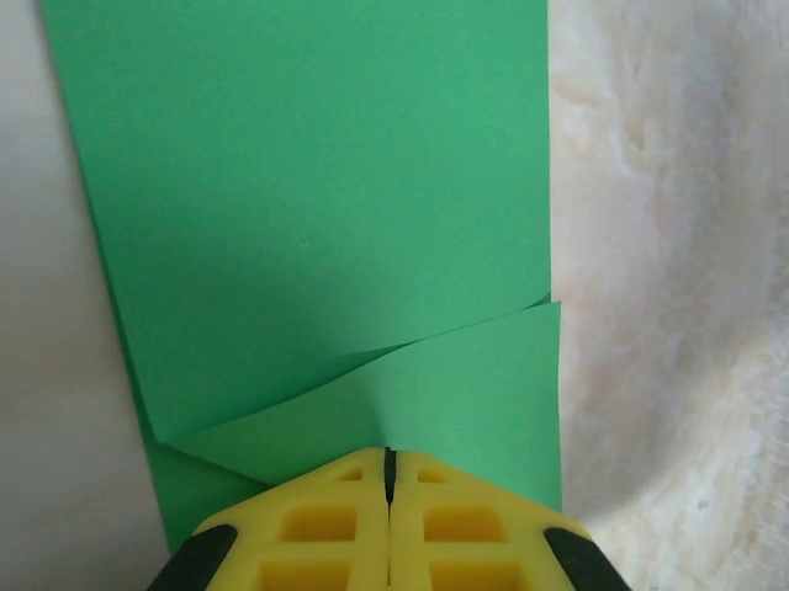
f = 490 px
(1) Find how much the paper near x=316, y=175 is above or below the end effector axis, per the wrist camera.
A: down by 2.2 in B: up by 2.2 in
Solution: B
(2) The paper near x=316, y=175: left or right of the hand?
A: right B: left
Solution: B
(3) How far must you still advance to be level with the paper near x=316, y=175?
Solution: 0.4 in
